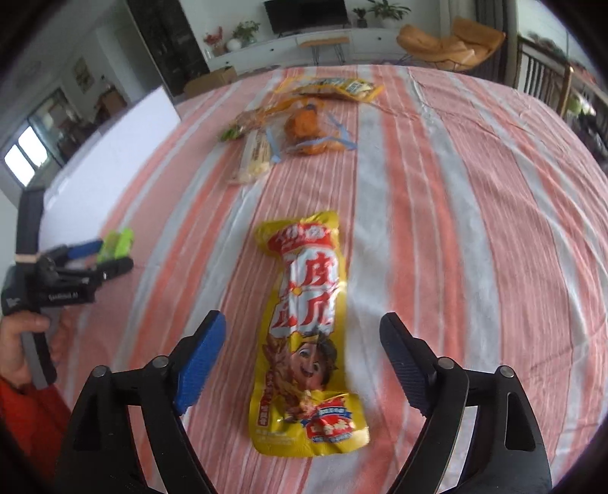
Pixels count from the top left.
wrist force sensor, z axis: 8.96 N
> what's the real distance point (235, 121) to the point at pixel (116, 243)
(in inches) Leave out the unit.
8.3
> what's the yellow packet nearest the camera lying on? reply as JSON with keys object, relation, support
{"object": "yellow packet", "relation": "on", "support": "striped tablecloth"}
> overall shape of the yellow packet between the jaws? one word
Rectangular
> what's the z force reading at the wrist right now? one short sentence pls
The wrist z-axis force reads 8.96 N.
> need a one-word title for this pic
Snacks
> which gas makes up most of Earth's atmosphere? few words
Nitrogen, about 78%
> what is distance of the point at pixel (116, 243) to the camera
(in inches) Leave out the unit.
8.3
